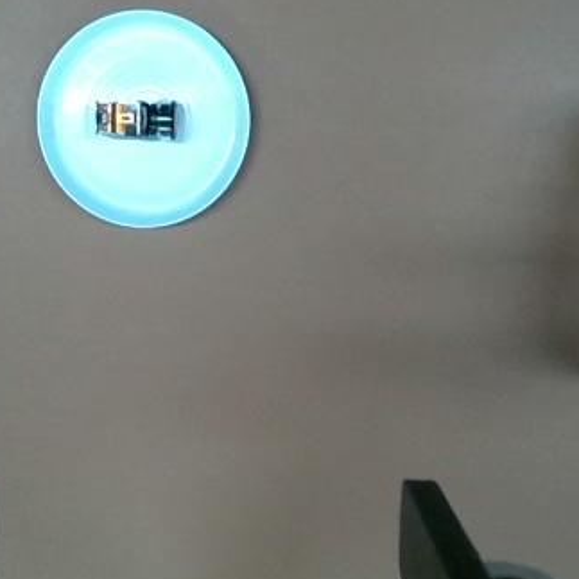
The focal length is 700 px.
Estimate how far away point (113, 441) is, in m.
0.663
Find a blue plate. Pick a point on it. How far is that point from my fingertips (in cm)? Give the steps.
Where the fingertips would meet: pixel (196, 517), depth ≈ 16.4 cm
Blue plate: pixel (133, 54), depth ≈ 60.2 cm
Forward = object depth − fingertip depth = 60.2 − 16.4 = 43.8 cm
Right of the fingertips ≈ -8.2 cm
Down from the fingertips ≈ -23.6 cm
Distance = √(forward² + right² + down²) = √(43.8² + (-8.2)² + (-23.6)²) = 50.4 cm
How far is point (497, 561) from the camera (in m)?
0.665
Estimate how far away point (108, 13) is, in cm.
60.6
